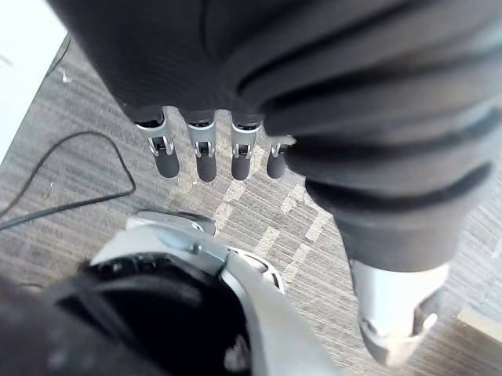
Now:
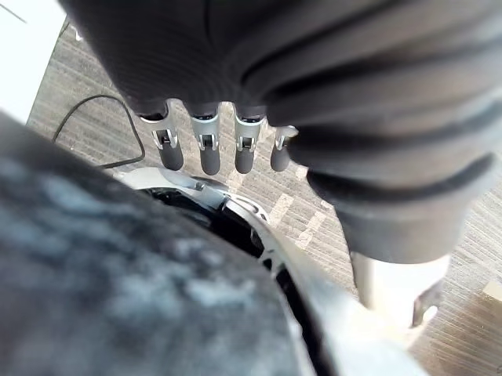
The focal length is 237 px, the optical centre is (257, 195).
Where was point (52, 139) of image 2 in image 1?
[30, 174]
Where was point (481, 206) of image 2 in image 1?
hidden
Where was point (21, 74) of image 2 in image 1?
[6, 113]
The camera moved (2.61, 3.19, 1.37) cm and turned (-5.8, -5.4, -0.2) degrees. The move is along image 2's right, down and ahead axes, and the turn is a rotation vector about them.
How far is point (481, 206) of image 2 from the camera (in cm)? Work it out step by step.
Same point in image 1: hidden, so can't triangulate
Estimated depth ~ 84.1 cm
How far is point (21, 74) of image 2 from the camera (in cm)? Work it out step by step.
Same point in image 1: (6, 113)
Lens distortion: small
With the camera's turn undone = (6, 113) rotated by (5.8, 5.4, 0.2) degrees = (41, 93)
Shift in x = 41 - 21 = 20 px
Pixels from centre = 41 - 257 = -216 px
Depth = (focal length * move right - pixels from centre * move ahead) / shift = (237 * 2.61 - (-216) * 1.37) / 20 = (618.57 - (-295.92)) / 20 = 914.49 / 20 = 45.7 cm
